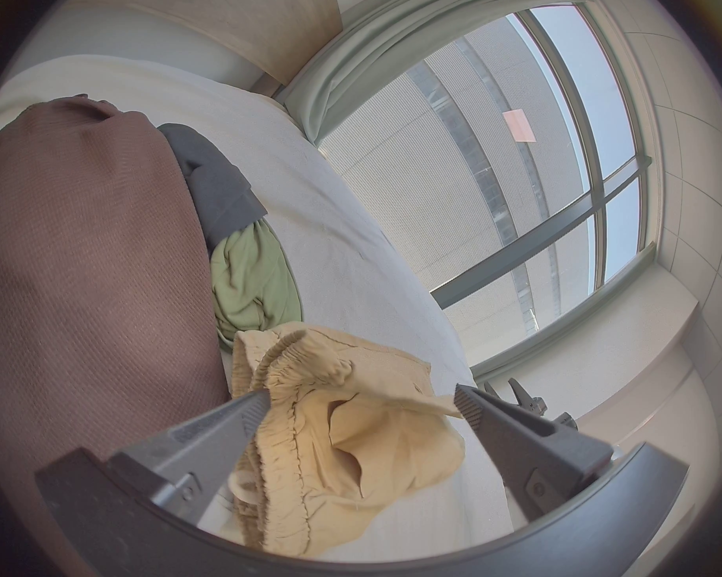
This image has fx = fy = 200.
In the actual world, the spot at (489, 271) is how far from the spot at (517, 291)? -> about 1.3 ft
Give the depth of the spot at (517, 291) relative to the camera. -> about 4.6 ft
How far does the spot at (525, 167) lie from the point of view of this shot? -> about 3.2 ft
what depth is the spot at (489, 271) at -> about 4.3 ft
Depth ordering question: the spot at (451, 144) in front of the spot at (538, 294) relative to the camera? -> yes
